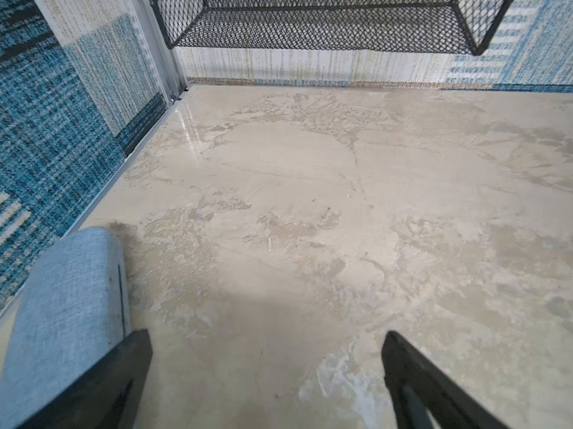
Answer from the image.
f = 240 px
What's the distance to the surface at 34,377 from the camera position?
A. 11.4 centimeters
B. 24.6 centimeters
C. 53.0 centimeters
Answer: A.
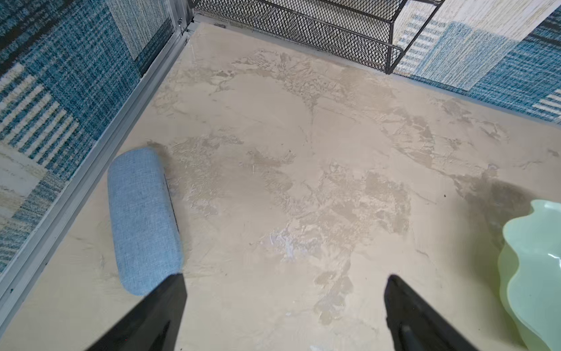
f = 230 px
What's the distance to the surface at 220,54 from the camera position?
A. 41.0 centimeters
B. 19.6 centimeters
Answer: A.
